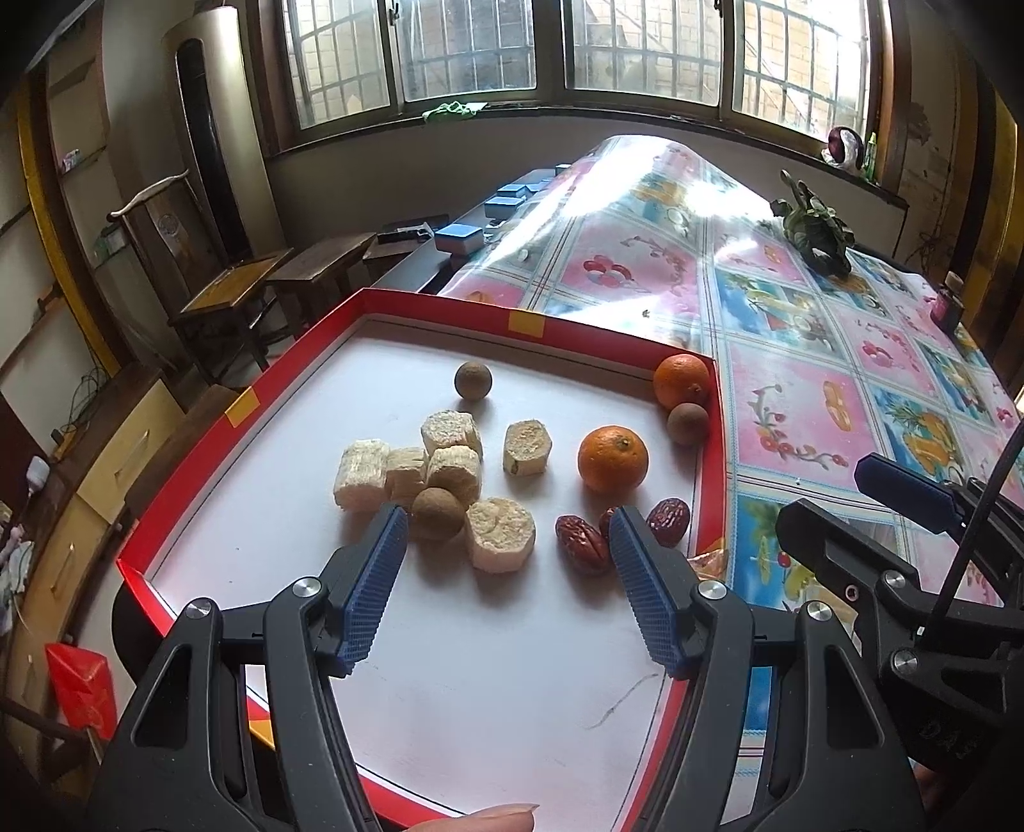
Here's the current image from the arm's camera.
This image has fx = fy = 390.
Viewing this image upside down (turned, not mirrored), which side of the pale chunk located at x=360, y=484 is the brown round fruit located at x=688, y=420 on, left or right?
Left
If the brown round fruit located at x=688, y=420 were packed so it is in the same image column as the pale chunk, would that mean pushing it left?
Yes
